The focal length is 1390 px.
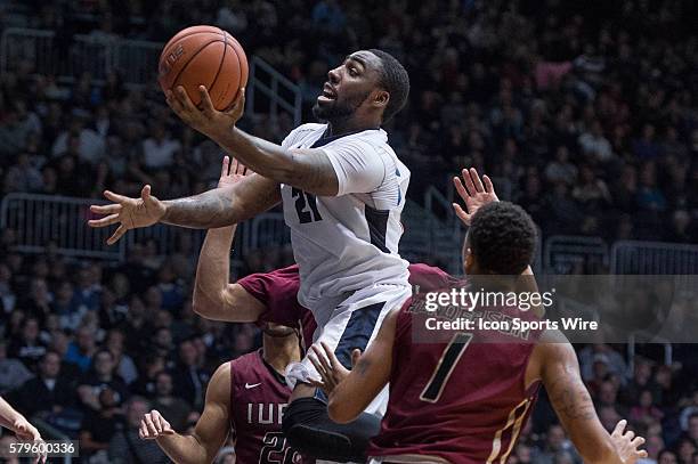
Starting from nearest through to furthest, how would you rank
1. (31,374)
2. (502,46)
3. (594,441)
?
1. (594,441)
2. (31,374)
3. (502,46)

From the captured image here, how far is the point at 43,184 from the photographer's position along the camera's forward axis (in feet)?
41.0

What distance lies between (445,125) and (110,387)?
5.66 meters

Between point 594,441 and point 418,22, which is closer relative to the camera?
point 594,441

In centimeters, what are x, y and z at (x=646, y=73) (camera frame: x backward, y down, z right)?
(-1694, -193, 361)

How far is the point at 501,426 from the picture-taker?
4105mm

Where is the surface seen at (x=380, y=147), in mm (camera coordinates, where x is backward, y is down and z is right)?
(-5273, -319, 119)

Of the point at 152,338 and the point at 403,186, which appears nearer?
the point at 403,186

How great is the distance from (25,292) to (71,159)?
61.0 inches

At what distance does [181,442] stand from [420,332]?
2365 mm

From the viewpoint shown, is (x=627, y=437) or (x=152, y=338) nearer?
(x=627, y=437)

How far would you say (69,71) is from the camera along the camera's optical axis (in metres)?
14.1

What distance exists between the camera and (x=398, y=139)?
1441cm

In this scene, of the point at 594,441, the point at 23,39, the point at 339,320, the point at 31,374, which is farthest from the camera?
the point at 23,39

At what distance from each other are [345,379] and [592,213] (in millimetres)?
10251

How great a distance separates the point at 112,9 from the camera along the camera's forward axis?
15.0 meters

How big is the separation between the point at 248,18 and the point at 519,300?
11.5 m

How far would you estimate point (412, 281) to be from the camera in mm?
5562

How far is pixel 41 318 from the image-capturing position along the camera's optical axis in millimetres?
11234

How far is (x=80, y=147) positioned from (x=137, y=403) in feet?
10.9

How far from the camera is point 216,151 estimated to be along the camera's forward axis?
43.7ft

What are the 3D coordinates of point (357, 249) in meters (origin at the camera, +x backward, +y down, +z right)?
(-5.29, 0.06, 0.03)

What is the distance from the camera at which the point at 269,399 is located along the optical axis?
630 centimetres
